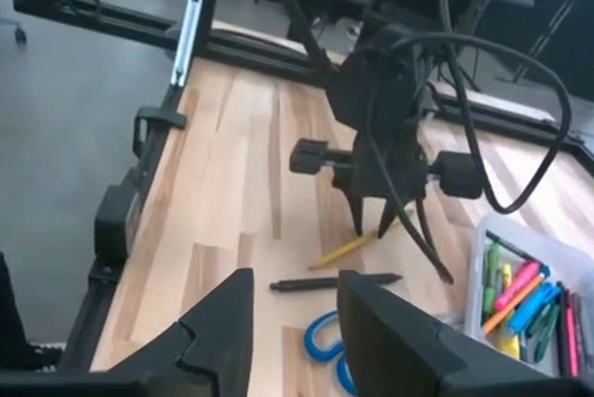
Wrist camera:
(1) Seen from the camera, would moving rightward make the gripper's sideways miss of the blue-handled scissors at (x=326, y=354) worse?
[a] no
[b] yes
Solution: [a] no
(2) If this photo were flipped vertically, would the blue-handled scissors at (x=326, y=354) appear on the left or right side of the gripper?
[a] left
[b] right
Solution: [b] right
(3) Starting a slow downward pan at the top of the picture, which would a viewer see before the other: the black pen at (x=302, y=283) or the blue-handled scissors at (x=326, y=354)?
[a] the black pen
[b] the blue-handled scissors
Solution: [a] the black pen
